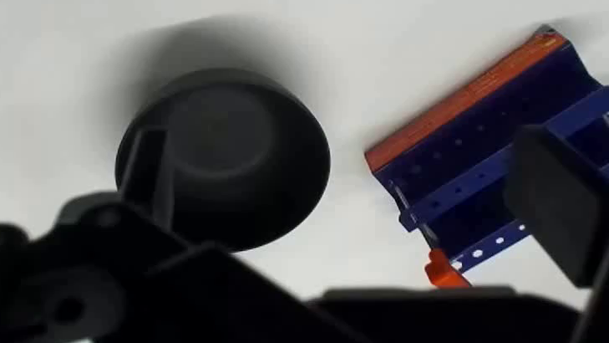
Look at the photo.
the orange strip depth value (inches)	21.3
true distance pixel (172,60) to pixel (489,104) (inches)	10.6
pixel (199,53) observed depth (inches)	19.5
